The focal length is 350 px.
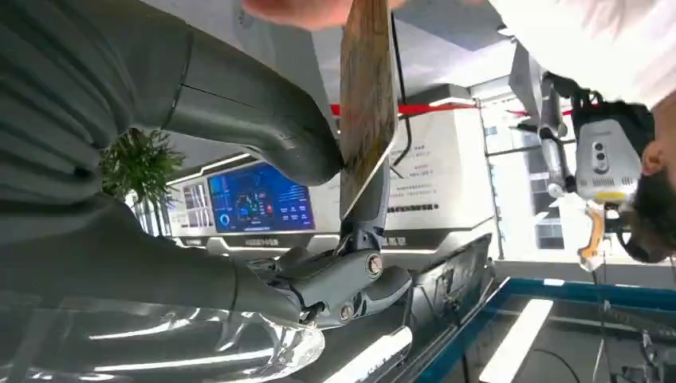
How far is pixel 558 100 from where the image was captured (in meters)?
1.735

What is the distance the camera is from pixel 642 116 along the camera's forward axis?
1.381 meters

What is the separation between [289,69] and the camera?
1.168 m

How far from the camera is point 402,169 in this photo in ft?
19.503

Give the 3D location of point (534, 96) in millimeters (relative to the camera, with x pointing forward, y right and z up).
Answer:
(3101, 1773, 877)

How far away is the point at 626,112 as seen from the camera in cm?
142.1

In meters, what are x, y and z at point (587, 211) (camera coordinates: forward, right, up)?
(1.546, 1.128, -0.082)

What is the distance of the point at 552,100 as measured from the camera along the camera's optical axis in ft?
5.649

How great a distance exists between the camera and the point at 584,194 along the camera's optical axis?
1546 mm

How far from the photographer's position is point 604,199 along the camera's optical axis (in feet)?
4.797

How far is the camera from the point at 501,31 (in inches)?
135.92
